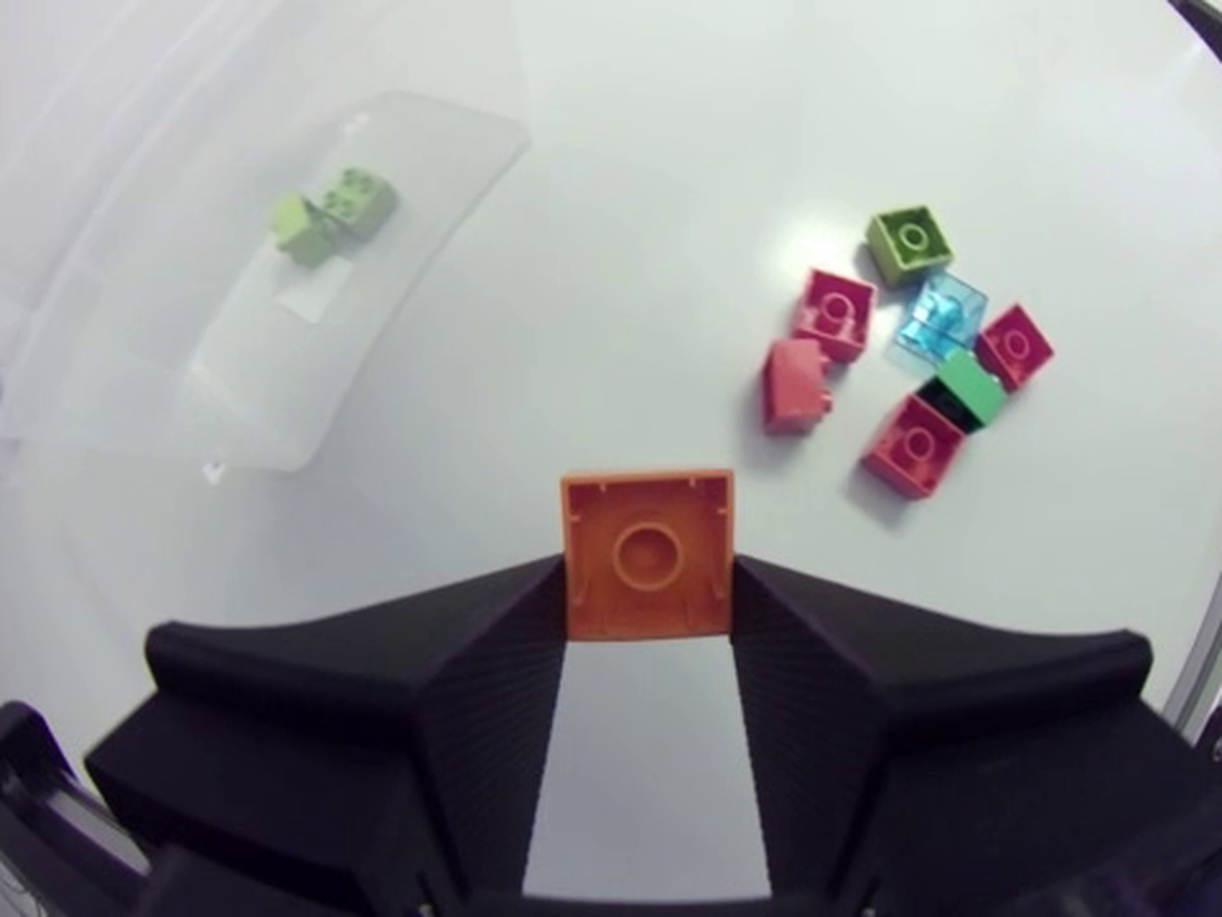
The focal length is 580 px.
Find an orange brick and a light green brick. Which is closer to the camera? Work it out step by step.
Orange brick: at (650, 554), depth ≈ 10.3 cm
Light green brick: at (339, 207), depth ≈ 23.0 cm
Depths: 10.3 < 23.0
Closer to the camera: orange brick
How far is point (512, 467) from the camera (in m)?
0.247
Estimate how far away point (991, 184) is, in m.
0.270
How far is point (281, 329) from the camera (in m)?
0.274
